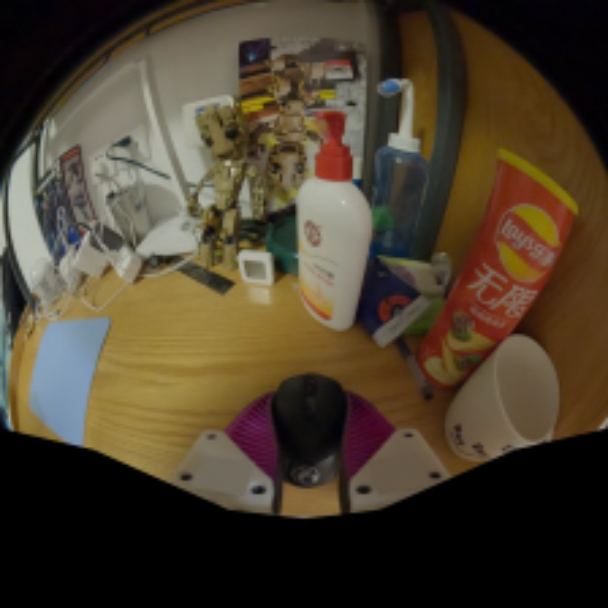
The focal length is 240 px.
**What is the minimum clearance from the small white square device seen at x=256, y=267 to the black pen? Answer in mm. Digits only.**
164

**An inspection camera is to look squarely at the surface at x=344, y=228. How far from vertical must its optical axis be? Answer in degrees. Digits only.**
83

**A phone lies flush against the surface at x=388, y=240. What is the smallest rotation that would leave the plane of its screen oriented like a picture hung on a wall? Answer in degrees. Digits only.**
1

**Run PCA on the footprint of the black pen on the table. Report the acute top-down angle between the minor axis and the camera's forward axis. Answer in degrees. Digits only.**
74

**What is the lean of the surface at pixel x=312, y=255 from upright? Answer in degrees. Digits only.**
0

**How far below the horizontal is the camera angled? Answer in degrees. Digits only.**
48

